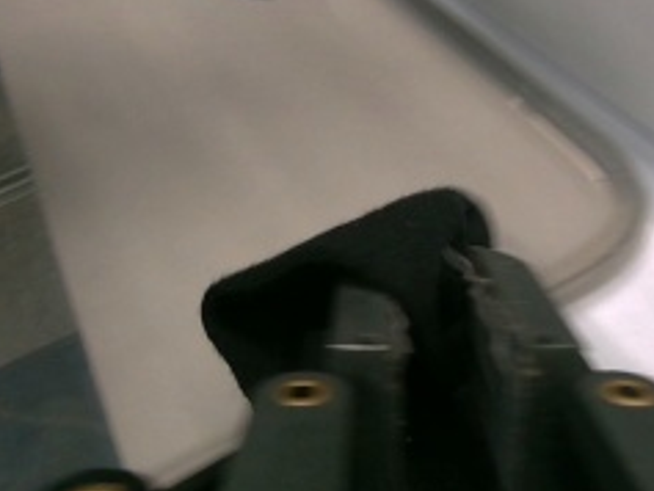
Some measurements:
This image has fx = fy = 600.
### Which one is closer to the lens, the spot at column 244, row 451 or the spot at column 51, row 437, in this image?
Closer: the spot at column 244, row 451

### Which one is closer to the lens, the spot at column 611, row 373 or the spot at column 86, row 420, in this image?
Closer: the spot at column 611, row 373

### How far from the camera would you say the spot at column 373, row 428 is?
77 millimetres or so.

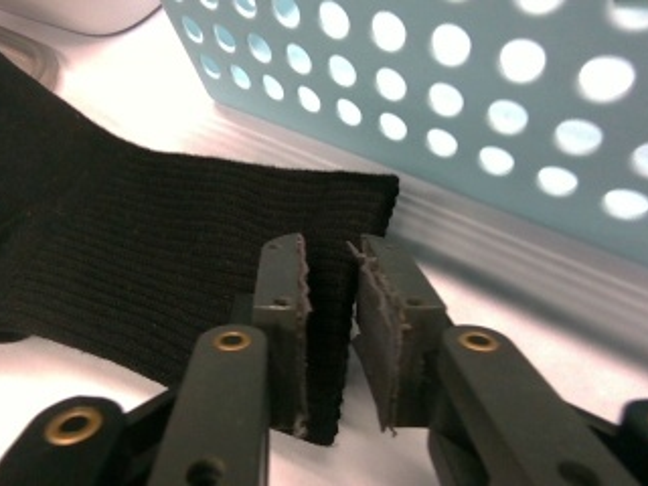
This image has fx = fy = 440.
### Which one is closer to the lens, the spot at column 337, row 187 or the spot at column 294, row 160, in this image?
Closer: the spot at column 337, row 187

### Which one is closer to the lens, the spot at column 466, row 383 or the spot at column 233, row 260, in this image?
Closer: the spot at column 466, row 383

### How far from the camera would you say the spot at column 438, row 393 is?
72 millimetres or so.

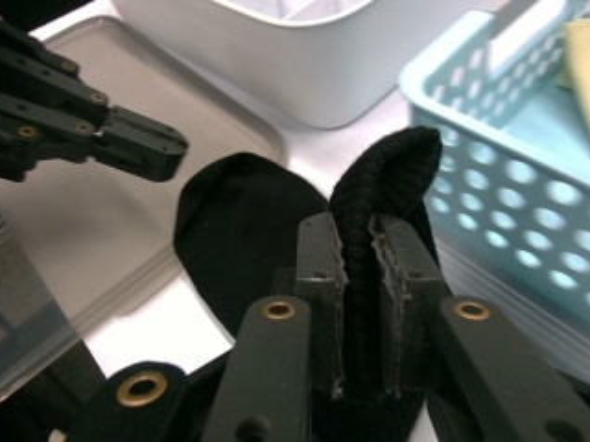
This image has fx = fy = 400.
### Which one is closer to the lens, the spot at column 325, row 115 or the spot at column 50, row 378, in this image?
Closer: the spot at column 325, row 115

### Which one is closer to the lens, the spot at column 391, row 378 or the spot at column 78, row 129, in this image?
Closer: the spot at column 391, row 378

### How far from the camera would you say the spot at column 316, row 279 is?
75 millimetres or so.

